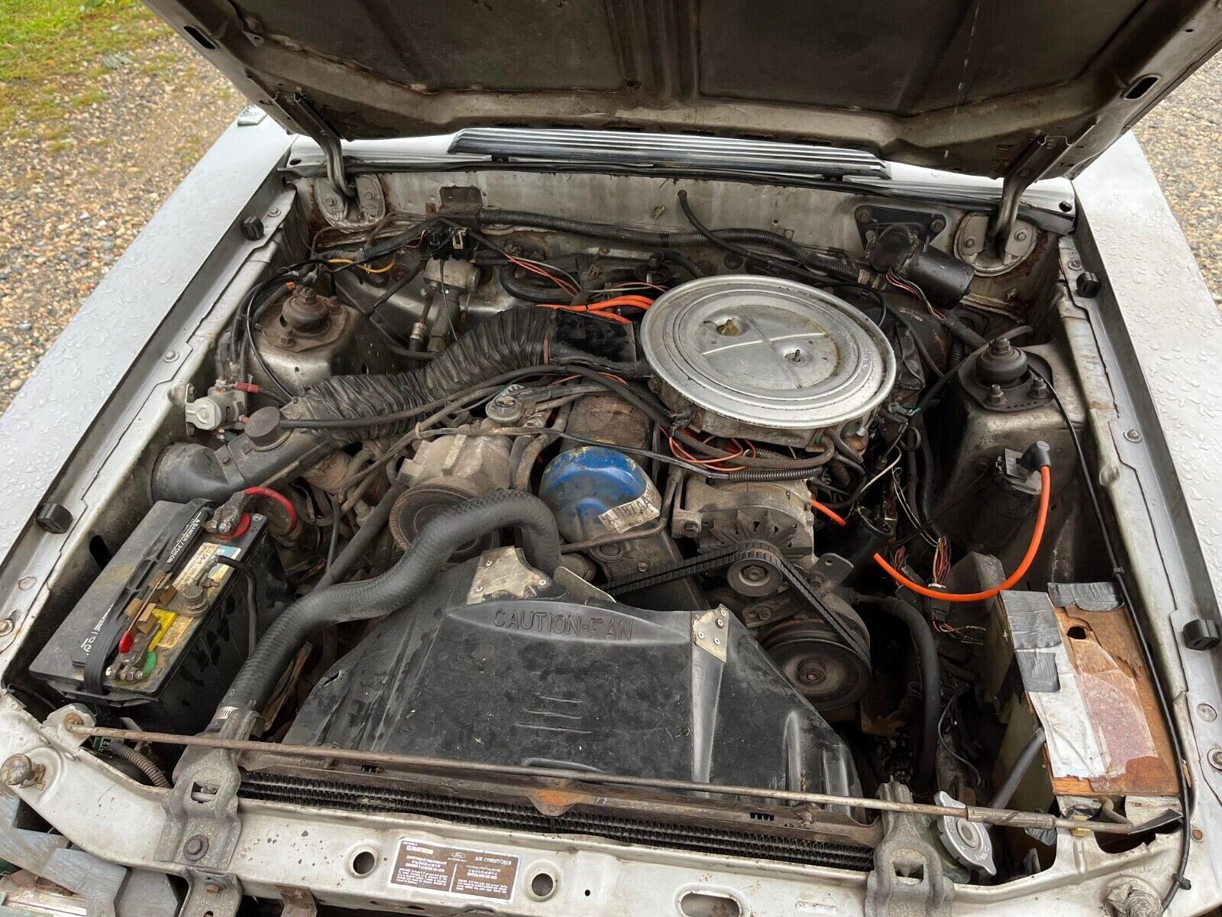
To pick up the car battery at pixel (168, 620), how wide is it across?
0.190 metres

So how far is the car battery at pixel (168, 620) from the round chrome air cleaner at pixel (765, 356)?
0.760 metres

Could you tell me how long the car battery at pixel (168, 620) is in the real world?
0.283 metres

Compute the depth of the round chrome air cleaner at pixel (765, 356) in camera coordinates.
1.222 metres

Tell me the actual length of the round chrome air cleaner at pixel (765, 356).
0.319 metres

